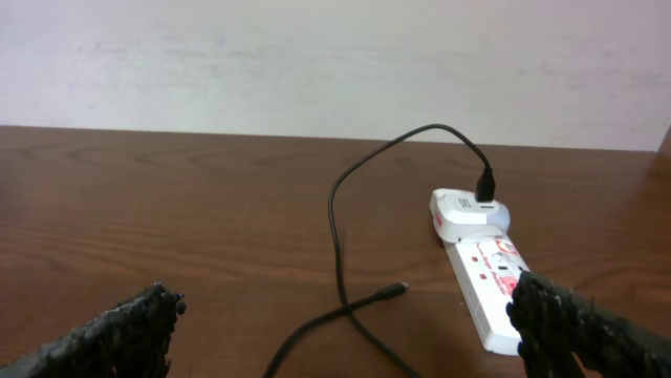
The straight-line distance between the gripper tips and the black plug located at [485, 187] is 28.7cm.
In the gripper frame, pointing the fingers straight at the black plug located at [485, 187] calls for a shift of 15.1cm to the right and 6.8cm down.
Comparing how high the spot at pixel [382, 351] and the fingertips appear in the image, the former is lower.
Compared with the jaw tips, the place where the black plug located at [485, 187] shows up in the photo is higher.
